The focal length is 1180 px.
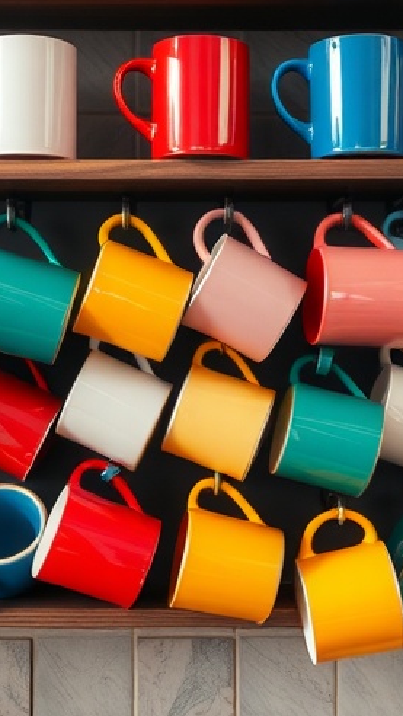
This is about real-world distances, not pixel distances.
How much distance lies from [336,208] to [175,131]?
0.22 m

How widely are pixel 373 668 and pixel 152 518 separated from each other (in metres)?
0.35

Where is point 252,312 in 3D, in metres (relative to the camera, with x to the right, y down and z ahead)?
(0.05, -0.05, 1.18)

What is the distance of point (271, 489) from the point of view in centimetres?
133

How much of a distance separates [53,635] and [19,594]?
137 millimetres

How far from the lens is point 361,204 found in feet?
4.38

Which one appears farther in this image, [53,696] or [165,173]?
[53,696]

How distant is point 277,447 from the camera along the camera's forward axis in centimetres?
122

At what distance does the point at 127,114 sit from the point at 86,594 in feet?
1.59

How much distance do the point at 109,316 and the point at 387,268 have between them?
0.28 metres

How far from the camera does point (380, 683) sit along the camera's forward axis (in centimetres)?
136

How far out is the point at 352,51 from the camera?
3.77 feet

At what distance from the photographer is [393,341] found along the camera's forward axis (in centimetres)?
119

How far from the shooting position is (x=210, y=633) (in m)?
1.36

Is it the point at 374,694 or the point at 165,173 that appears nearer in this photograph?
the point at 165,173

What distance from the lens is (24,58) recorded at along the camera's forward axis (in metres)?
1.16

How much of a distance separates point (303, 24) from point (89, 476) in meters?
0.56

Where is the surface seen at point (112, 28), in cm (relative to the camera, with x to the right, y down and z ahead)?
(-10, -38, 135)

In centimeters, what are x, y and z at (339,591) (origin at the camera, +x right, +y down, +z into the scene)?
(13, 22, 114)

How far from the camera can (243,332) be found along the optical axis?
119 centimetres
